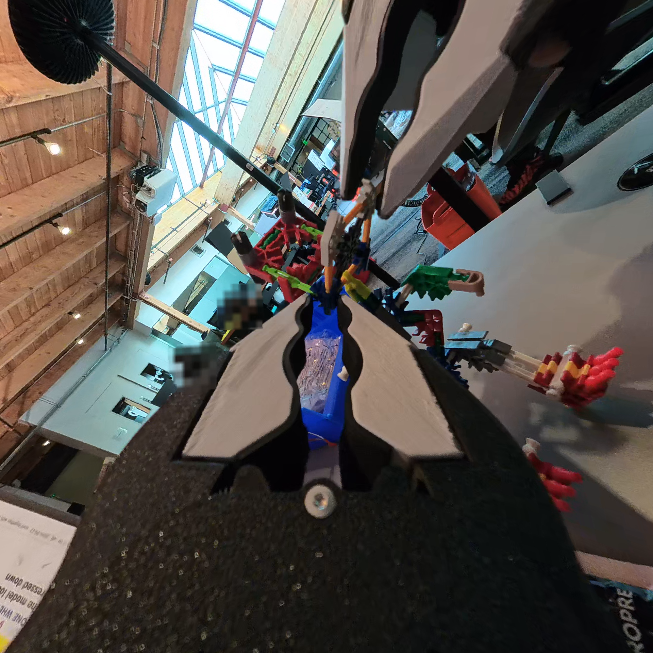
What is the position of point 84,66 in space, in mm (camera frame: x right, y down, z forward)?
(-961, -1029, 1086)

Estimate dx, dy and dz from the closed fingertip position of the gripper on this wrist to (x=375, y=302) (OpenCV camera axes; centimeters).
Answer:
(2.7, 0.2, 0.2)

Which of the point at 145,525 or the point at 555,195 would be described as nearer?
the point at 145,525

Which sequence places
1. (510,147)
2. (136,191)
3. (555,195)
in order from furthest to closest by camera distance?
(136,191)
(555,195)
(510,147)

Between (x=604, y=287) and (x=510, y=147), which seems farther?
(x=604, y=287)

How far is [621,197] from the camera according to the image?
0.663ft

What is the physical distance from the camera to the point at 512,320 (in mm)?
221

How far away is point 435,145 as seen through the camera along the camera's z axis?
0.10 meters

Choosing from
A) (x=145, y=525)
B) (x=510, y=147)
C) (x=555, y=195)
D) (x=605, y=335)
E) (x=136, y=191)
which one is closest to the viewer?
(x=145, y=525)

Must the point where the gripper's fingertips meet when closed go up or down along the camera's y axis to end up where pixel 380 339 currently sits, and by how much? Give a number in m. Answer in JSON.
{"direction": "down", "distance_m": 0.020}

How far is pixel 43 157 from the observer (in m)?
3.08

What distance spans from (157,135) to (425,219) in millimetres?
4211

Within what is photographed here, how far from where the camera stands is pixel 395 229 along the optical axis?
2.79 metres

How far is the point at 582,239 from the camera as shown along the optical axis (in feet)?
0.69

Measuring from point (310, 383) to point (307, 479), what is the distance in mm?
116

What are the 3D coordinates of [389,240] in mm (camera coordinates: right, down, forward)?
(642, -869, 2772)

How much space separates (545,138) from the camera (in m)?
1.55

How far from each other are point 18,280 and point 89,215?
138.1cm

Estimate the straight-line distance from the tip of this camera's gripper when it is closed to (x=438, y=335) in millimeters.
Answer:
71

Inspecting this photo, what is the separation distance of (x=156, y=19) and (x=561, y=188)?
466.2 centimetres

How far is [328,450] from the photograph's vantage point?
334 mm

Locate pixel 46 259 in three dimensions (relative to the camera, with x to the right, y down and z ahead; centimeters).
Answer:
(-407.6, -97.1, 398.2)

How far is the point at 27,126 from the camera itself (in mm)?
2734

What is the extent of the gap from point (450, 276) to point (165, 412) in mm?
137

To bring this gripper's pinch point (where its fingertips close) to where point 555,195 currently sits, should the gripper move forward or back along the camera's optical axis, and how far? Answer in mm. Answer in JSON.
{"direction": "forward", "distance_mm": 100}

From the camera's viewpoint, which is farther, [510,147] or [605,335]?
[605,335]

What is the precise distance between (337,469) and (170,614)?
0.29 metres
